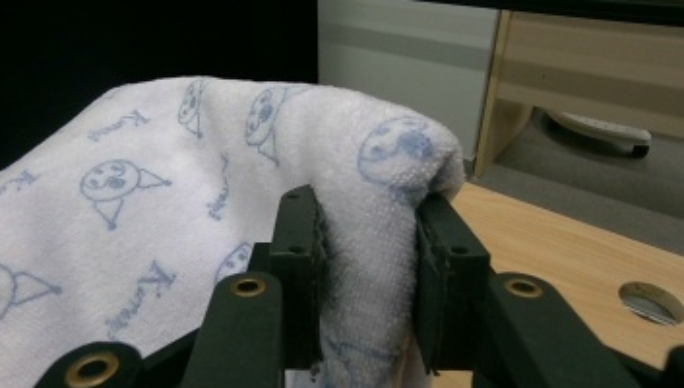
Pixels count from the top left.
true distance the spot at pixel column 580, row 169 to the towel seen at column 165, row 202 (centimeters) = 172.1
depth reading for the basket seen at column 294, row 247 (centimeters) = Not in the image
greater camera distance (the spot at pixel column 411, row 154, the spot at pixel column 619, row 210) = spot at pixel column 619, row 210
